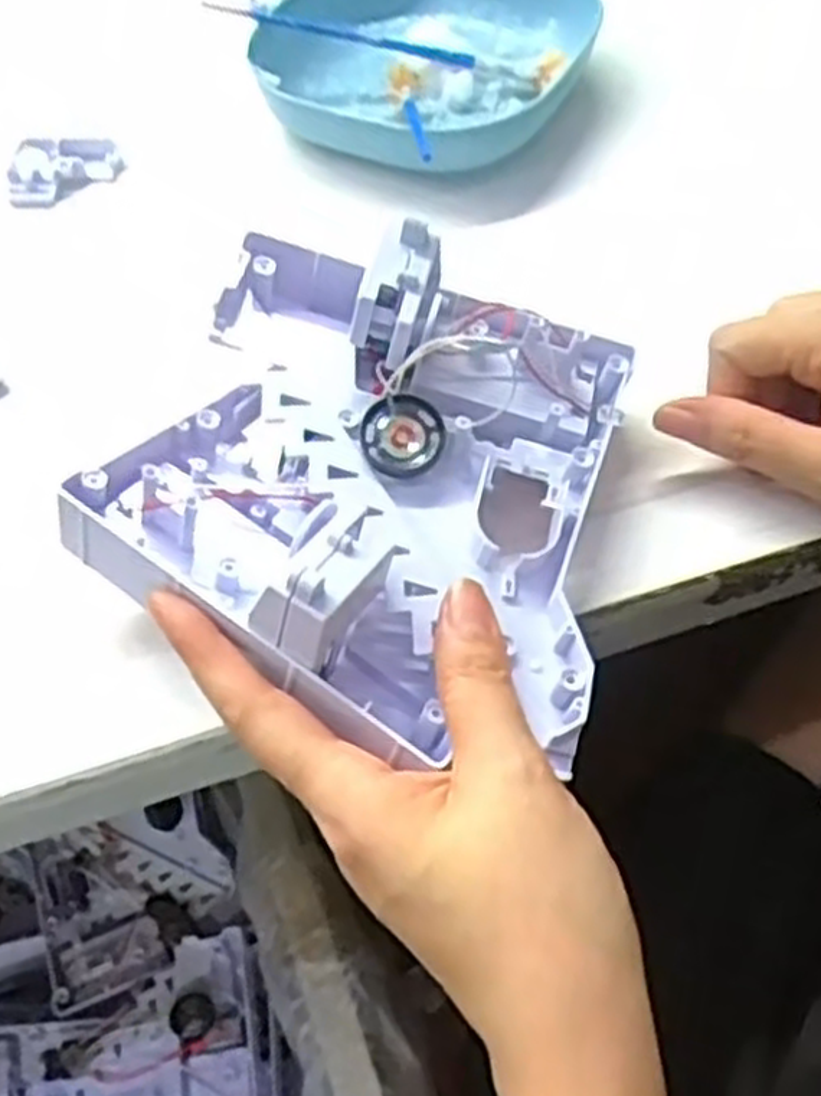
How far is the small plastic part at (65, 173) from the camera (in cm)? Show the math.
Edge pixels: (6, 171), (124, 170)
True size ≈ 5.2 cm
Size in pixels = √((124 - 6)² + (171 - 170)²) = 118 px
Focal length ≈ 1060 px
Distance from the camera = focal length × true size / size in pixels = 1060 × 5.2 / 118 = 46.7 cm
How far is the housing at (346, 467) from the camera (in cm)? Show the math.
Edge pixels: (63, 481), (568, 779)
True size ≈ 17.6 cm
Size in pixels = √((568 - 63)² + (779 - 481)²) = 586 px
Distance from the camera = focal length × true size / size in pixels = 1060 × 17.6 / 586 = 31.8 cm
